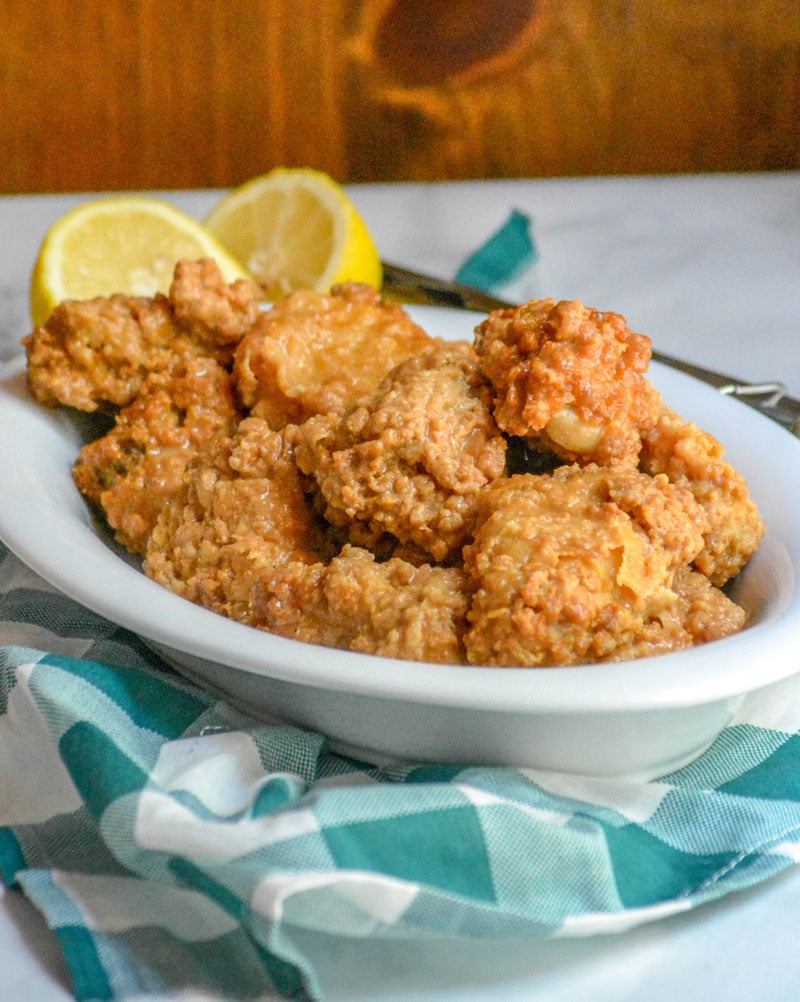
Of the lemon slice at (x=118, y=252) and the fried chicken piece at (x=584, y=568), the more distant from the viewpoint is the lemon slice.
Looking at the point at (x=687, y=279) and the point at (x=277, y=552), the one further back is the point at (x=687, y=279).
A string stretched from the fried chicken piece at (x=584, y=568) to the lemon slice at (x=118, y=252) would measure 26.0 cm.
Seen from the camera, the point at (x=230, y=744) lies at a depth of 42.9 cm.
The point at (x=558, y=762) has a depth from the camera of 42.6 cm.
